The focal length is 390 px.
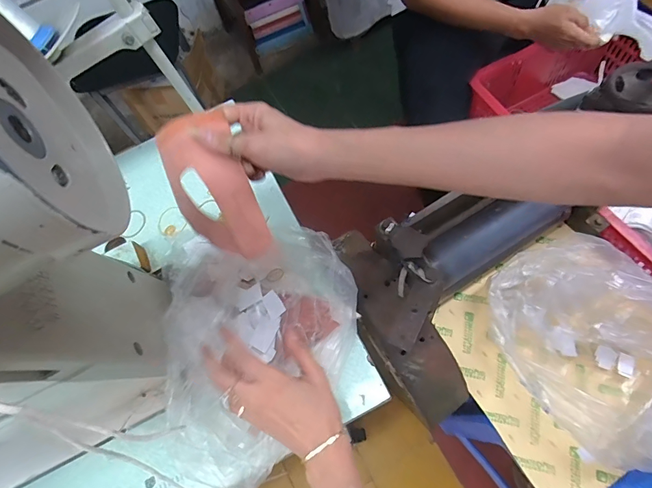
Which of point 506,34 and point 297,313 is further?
point 506,34

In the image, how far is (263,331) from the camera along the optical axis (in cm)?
44.4

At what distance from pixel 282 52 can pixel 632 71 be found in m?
1.449

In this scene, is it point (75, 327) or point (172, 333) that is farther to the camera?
point (172, 333)

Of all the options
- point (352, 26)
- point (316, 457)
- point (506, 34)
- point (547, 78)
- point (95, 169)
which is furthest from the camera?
point (352, 26)

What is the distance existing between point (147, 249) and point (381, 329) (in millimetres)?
346

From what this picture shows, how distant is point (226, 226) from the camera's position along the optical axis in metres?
0.375

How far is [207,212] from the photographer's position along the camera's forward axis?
37.0cm

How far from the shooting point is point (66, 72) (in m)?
0.430

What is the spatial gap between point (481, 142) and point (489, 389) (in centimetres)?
49.8

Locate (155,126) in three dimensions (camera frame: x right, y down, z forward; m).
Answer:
(-0.649, -0.448, 1.469)

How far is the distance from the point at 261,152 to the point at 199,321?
226mm

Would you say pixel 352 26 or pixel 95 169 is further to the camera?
pixel 352 26

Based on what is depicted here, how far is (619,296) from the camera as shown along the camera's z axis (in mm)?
592

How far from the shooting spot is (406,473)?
3.329ft

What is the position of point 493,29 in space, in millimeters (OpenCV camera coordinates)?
(353, -453, 815)

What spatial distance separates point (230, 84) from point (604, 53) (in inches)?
56.53

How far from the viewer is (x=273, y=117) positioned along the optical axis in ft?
1.158

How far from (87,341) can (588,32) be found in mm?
933

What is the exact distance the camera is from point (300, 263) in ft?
1.556

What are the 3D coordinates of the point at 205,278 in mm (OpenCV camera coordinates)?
(-160, 45, 512)

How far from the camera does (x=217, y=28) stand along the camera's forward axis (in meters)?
1.896

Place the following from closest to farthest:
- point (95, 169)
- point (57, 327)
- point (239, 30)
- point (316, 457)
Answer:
point (95, 169)
point (57, 327)
point (316, 457)
point (239, 30)
